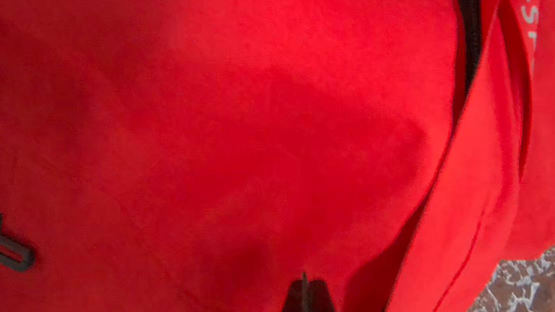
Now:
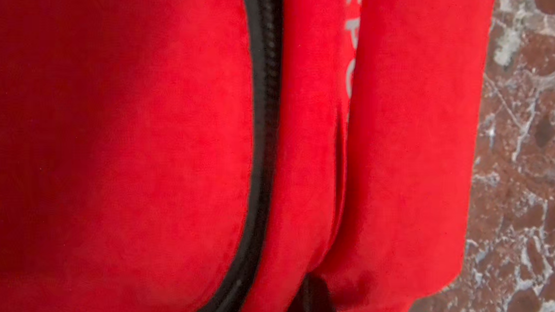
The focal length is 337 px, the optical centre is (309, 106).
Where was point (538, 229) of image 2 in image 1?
out of view
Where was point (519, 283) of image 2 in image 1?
out of view
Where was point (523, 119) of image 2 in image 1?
out of view
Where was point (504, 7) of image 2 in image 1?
out of view
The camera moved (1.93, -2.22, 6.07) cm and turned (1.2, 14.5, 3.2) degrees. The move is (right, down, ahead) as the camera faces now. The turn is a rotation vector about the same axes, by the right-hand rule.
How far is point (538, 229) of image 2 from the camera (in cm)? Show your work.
Match in image 1: out of view, so can't triangulate
Depth by eye ≈ 12.6 cm
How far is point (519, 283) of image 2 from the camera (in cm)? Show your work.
Match in image 1: out of view, so can't triangulate
Depth by eye ≈ 12.6 cm
